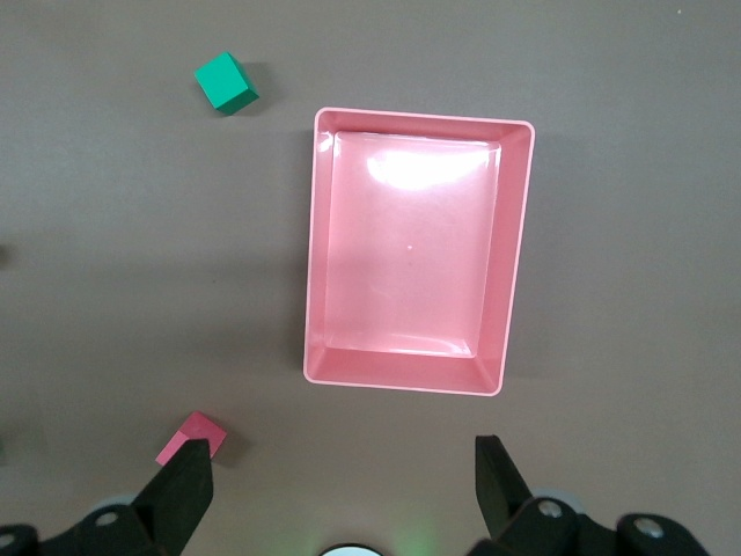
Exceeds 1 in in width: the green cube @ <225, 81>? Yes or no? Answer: Yes.
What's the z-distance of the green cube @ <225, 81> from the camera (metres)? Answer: 0.53 m.
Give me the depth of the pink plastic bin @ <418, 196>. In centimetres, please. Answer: 60 cm.
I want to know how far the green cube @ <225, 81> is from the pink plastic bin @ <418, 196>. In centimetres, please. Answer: 28 cm.
